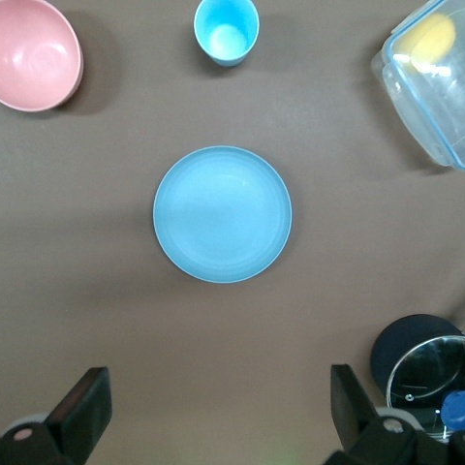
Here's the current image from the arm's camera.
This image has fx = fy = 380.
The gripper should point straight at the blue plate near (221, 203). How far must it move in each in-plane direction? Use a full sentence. You point straight at the blue plate near (221, 203) after moving 23 mm left and 58 mm up.
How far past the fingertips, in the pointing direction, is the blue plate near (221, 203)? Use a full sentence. Counting only the direction the gripper points, the blue plate near (221, 203) is ahead of the jaw tips by 402 mm.
